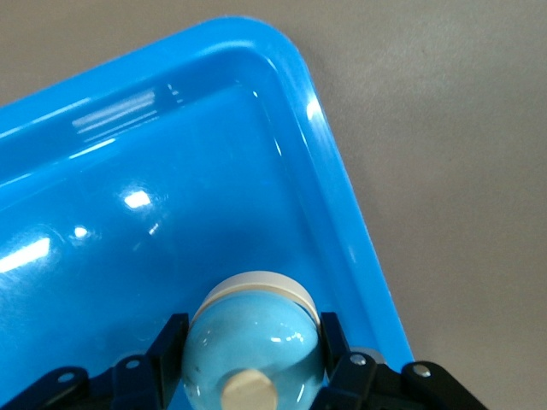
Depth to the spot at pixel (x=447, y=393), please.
Around 9.3 centimeters.

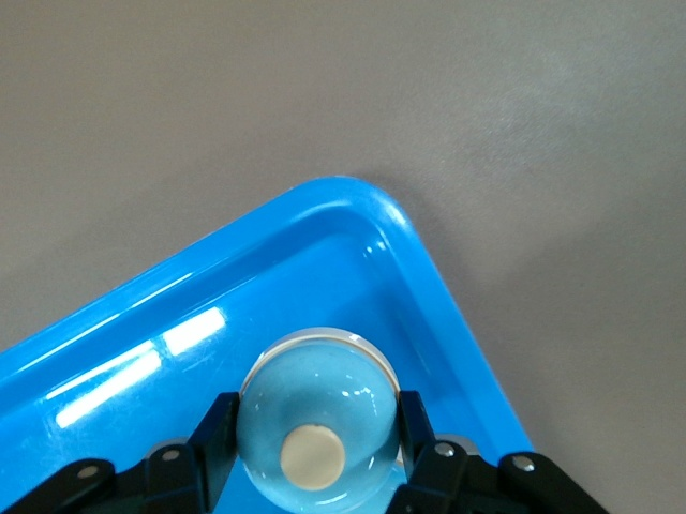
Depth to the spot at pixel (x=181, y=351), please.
Around 21.3 centimeters.

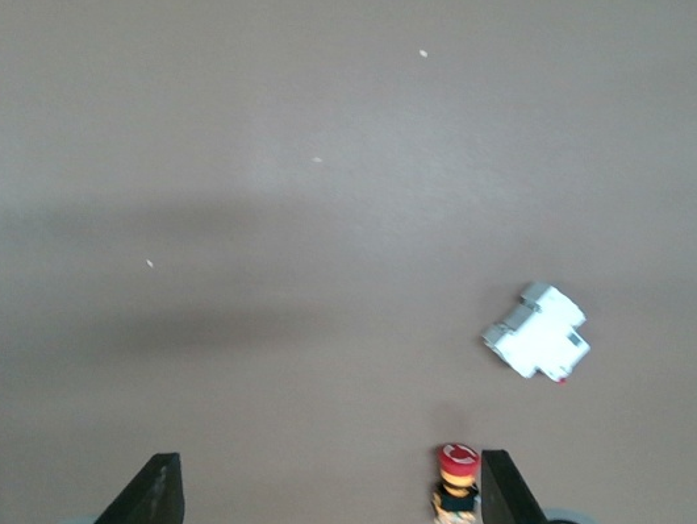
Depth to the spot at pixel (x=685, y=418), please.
Around 49.8 centimeters.

